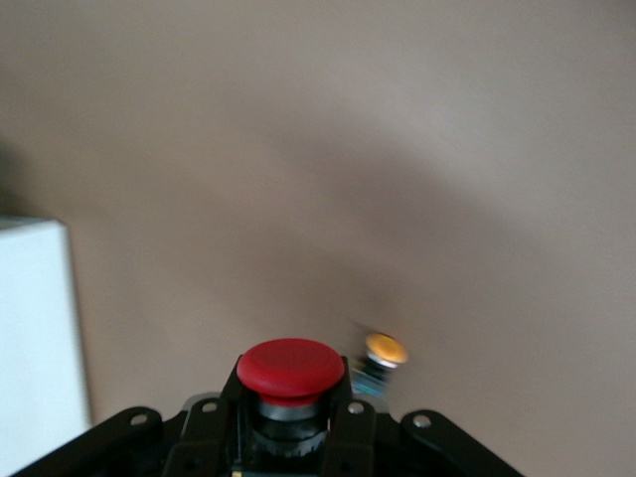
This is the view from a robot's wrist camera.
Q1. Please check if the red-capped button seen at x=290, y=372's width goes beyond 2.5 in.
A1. Nope

